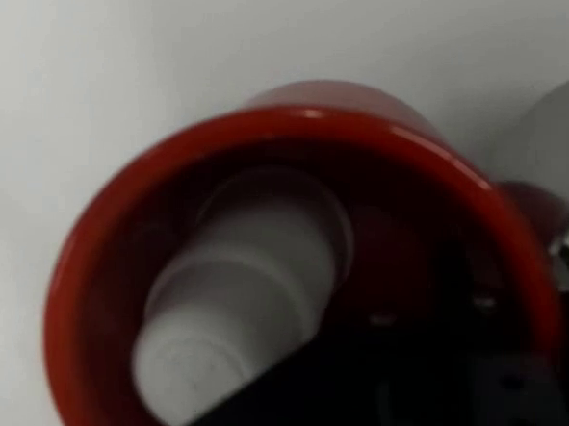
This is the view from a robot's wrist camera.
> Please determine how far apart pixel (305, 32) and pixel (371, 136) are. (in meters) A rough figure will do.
About 0.11 meters, straight-line.
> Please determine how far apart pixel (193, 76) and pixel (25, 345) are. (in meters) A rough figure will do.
About 0.12 meters, straight-line.
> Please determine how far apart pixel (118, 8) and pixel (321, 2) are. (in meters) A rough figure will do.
About 0.06 meters, straight-line.
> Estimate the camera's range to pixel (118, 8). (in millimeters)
About 227 millimeters from the camera.
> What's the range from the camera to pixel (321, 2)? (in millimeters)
About 219 millimeters from the camera.
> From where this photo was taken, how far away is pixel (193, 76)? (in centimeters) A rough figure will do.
The camera is 23 centimeters from pixel (193, 76).
